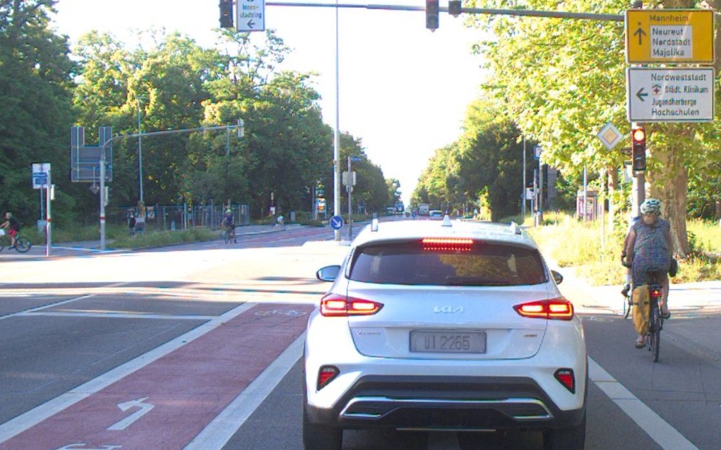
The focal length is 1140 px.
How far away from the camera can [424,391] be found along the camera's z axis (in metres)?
6.63

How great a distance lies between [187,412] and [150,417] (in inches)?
11.5

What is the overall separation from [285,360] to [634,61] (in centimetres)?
1277

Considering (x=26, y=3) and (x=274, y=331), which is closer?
(x=274, y=331)

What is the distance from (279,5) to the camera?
23471mm

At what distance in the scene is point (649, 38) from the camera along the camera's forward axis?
22.4 meters

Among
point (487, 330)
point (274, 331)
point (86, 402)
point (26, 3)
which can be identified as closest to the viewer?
point (487, 330)

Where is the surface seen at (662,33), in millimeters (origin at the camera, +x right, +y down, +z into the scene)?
(6069, -3676, 22475)

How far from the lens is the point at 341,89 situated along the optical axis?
49171mm

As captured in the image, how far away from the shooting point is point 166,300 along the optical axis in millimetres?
20207

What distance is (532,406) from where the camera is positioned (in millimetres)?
6669

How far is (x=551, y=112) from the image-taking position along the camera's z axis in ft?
83.7

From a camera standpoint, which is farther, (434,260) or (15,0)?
(15,0)

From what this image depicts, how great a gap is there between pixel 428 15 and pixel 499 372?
16.9 metres

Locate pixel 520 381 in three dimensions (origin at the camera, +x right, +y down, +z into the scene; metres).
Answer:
(0.94, 0.88, 6.66)

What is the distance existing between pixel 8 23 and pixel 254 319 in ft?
170

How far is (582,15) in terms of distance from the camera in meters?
22.8

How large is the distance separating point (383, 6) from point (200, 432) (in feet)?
53.0

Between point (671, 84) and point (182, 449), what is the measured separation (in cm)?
1704

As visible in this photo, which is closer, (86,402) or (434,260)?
(434,260)

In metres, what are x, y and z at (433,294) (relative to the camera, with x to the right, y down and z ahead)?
(0.43, 0.39, 6.72)

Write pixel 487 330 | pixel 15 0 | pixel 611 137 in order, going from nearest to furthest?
pixel 487 330
pixel 611 137
pixel 15 0

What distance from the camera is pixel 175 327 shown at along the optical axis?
15654mm
